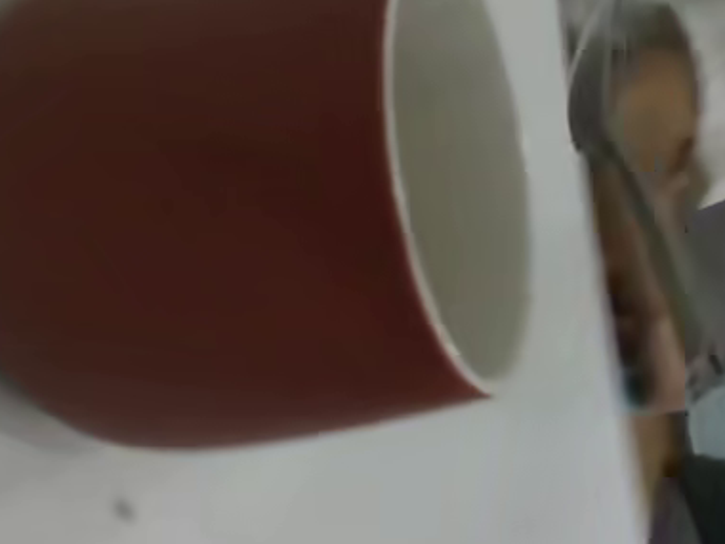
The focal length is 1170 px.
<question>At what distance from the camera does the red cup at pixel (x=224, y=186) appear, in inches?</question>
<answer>Around 6.7 inches.</answer>
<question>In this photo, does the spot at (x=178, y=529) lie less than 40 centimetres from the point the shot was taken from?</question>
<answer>Yes.</answer>
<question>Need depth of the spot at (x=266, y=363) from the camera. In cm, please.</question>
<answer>Around 18.0 centimetres.</answer>
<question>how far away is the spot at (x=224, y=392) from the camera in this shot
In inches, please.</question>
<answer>Around 7.3 inches.</answer>
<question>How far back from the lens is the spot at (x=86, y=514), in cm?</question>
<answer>Around 23.3 centimetres.</answer>
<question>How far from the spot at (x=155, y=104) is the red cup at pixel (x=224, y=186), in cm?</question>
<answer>Around 1.7 centimetres.</answer>
